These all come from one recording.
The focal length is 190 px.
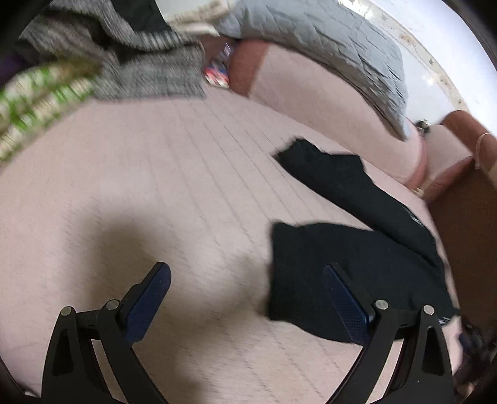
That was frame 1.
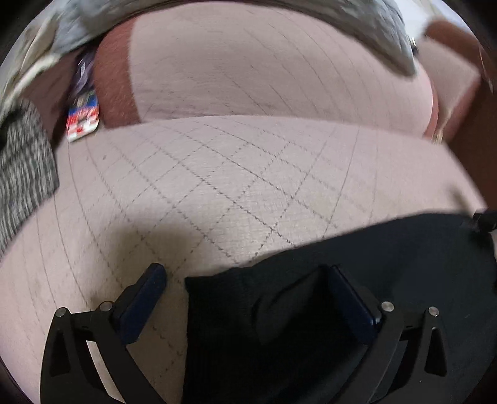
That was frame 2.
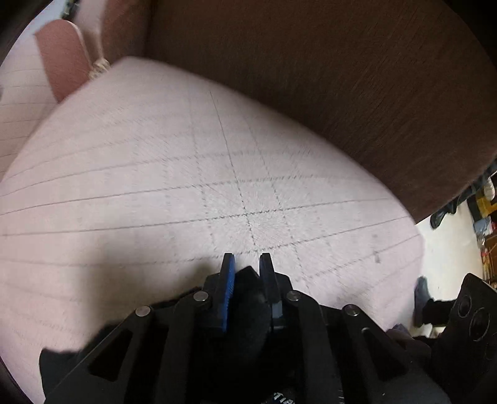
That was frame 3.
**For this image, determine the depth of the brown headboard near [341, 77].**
7.9 inches

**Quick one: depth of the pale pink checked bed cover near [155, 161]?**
7.9 inches

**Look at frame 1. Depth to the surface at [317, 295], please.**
6.5 inches

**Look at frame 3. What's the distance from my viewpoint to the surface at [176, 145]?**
8.5 inches

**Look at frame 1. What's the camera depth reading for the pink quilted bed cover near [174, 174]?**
8.1 inches

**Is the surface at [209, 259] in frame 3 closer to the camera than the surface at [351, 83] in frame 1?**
yep

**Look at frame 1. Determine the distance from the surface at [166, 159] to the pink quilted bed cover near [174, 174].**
1.1 inches

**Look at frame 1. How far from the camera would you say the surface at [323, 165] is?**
12.2 inches

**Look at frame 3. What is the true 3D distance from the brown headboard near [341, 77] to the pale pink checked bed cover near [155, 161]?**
10.9 inches

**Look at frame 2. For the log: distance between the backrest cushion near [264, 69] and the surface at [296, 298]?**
11.1 inches

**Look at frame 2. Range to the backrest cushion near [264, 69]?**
8.7 inches

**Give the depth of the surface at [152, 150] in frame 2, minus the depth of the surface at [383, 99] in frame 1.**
-7.7 inches

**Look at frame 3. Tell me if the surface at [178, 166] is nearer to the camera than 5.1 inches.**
nope

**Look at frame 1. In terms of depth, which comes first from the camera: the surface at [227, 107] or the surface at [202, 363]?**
the surface at [202, 363]

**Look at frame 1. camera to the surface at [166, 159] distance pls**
8.5 inches

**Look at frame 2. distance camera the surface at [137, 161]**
6.8 inches

